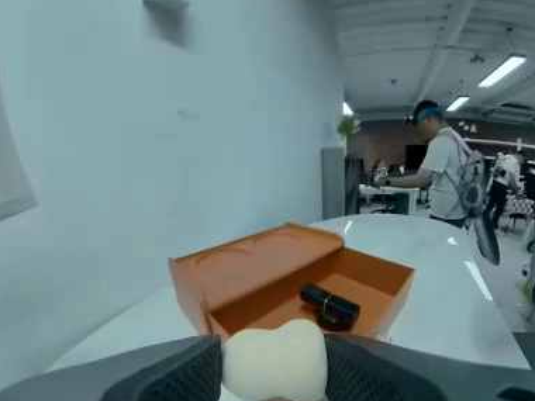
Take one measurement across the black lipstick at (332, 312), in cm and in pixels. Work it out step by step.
True size ≈ 7.1 cm
Edge pixels: (301, 298), (355, 323)
Size in pixels = √((355 - 301)² + (323 - 298)²) = 60 px
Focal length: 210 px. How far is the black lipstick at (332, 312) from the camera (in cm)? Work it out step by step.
Distance from the camera = focal length · true size / size in pixels = 210 · 7.1 / 60 = 24.9 cm
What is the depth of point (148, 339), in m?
0.241
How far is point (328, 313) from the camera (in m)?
0.238
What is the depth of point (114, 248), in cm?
28.2
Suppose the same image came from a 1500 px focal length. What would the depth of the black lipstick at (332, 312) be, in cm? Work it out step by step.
Distance from the camera = focal length · true size / size in pixels = 1500 · 7.1 / 60 = 177.5 cm
